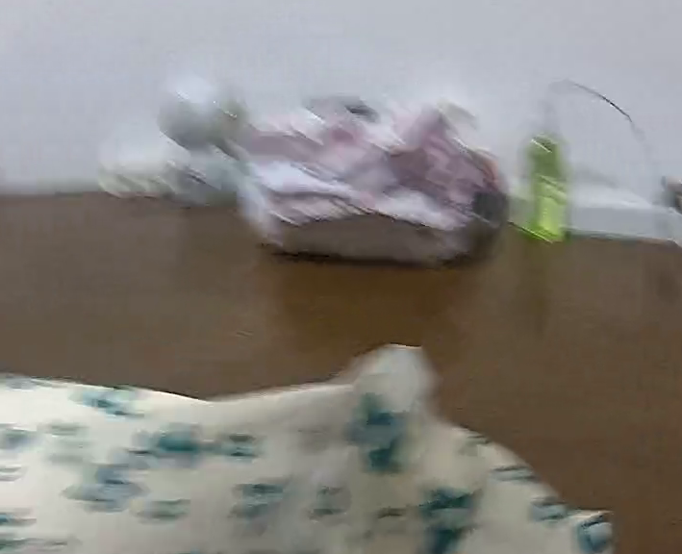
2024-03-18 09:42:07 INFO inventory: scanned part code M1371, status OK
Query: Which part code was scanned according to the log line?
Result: The scanned part code was M1371.
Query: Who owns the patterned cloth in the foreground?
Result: The photo can't show who owns it.
Query: Estimate the real-world distance between the point near x=220, y=483 and the green bottle near x=547, y=199. In centimetres, please. A rough figure will do. Answer in a sentence.
Result: I get 47 centimetres.
Query: Find the depth of the surface at x=193, y=309. In centimetres, please. A rough figure will do. Tell me briefly.
Result: Depth: 50 centimetres.
Query: Can you tell me which is farther away, the point near x=220, y=483 or the green bottle near x=547, y=199? Tell me briefly.
Result: The green bottle.
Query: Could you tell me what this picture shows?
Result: It is a blurry view of a brown surface against a pale wall, with a bundle of pinkish material, a bright green item and some whitish objects at the back, and a cream cloth with teal patterns in front.
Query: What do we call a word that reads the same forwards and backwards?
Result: It is called a palindrome.
